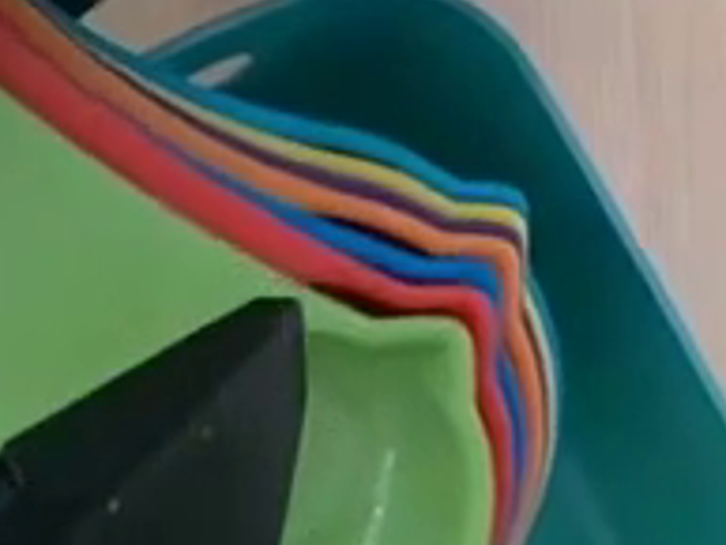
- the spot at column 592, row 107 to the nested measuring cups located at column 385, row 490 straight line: 121 millimetres
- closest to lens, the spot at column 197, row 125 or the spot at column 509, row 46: the spot at column 197, row 125
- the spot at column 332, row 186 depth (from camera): 154 millimetres
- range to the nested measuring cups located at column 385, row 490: 159 millimetres
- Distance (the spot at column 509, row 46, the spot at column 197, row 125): 67 millimetres
